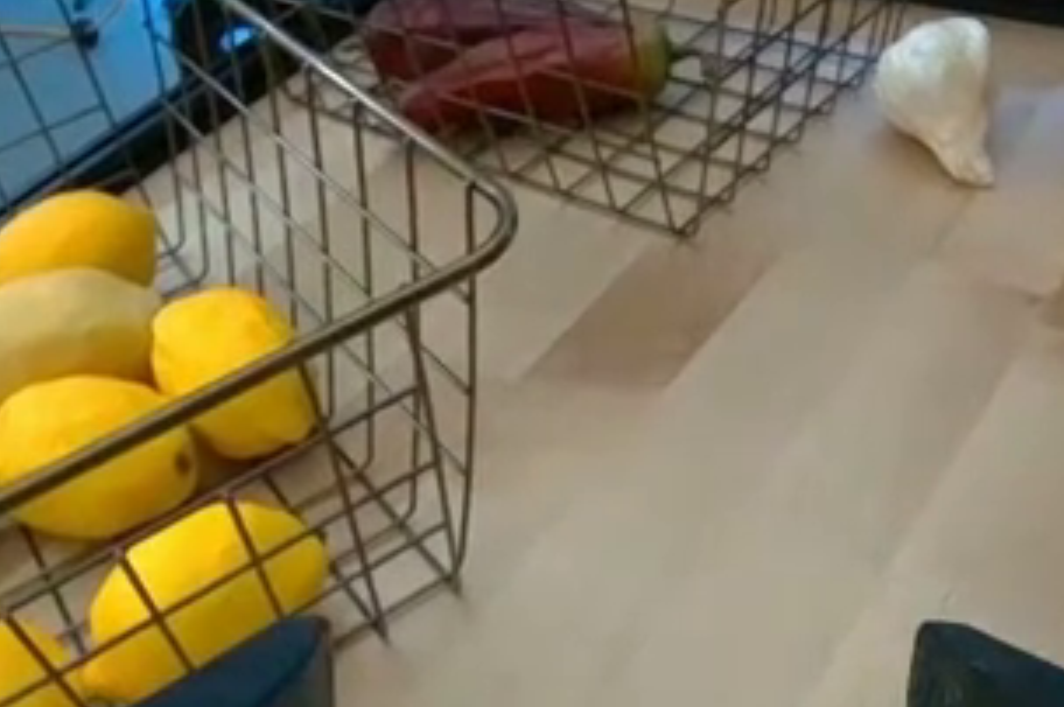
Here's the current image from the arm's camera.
What is the distance between the camera and the white garlic bulb? I need it in inches. A rough figure will do. Number only.
Answer: 17
Does the white garlic bulb measure less than 2.7 inches from side to side?
Answer: Yes.
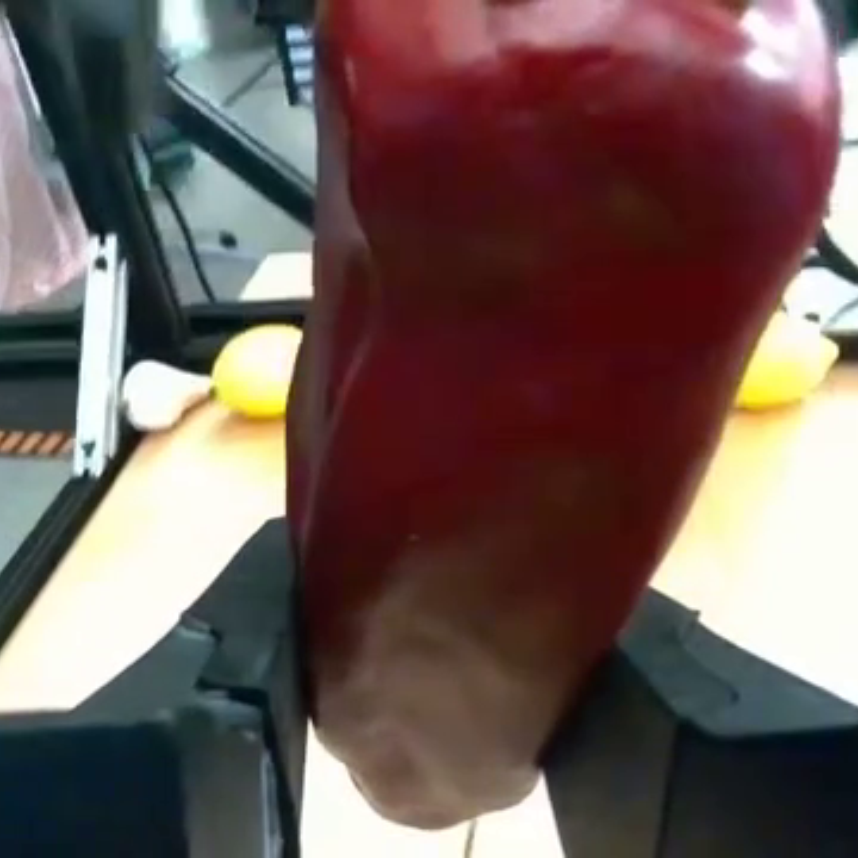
What is the distance between the camera and the white bulb? I need it in inches. A rough figure will do. Number only.
Answer: 19
Does the white bulb measure less than 0.9 inches from side to side?
Answer: No.
